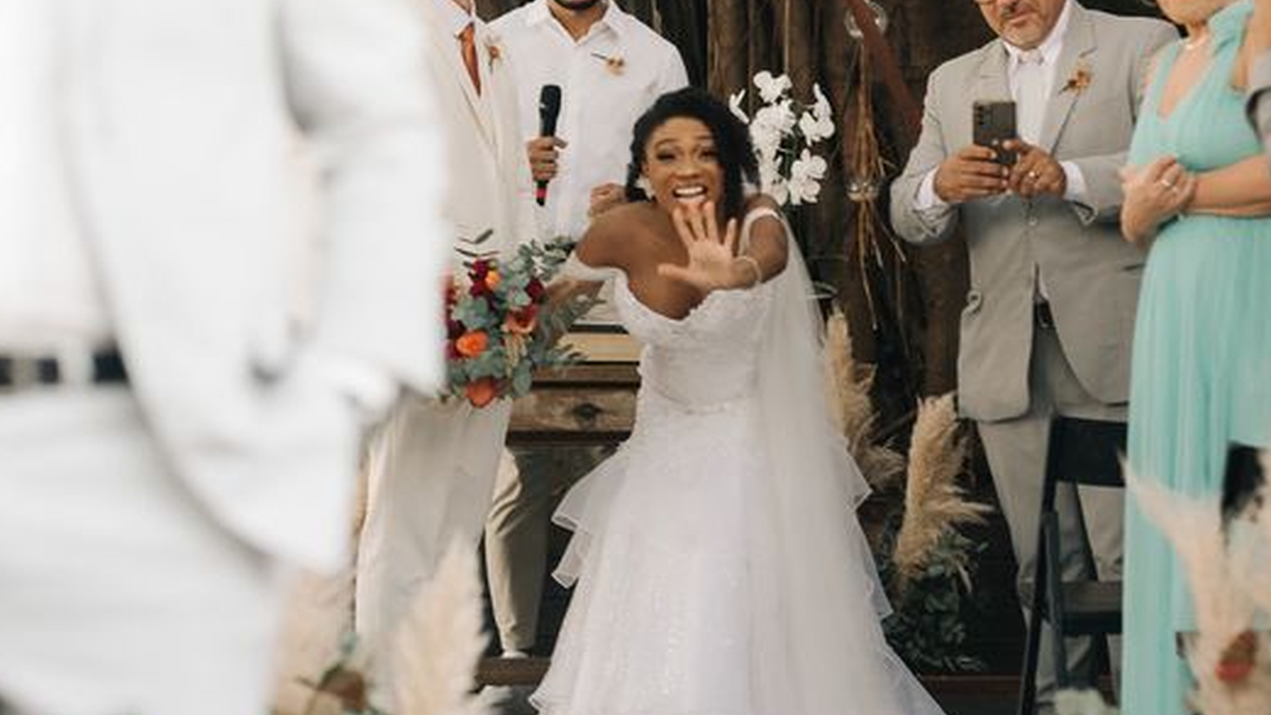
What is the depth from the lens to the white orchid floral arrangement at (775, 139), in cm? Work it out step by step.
Opposite edges: (782, 73), (782, 206)
Physical span across the view ~ 36.4 cm
Apparent span = 206 - 73 = 133 px
Focal length ~ 2820 px
Depth = focal length * physical span / apparent span = 2820 * 36.4 / 133 = 771.8 cm
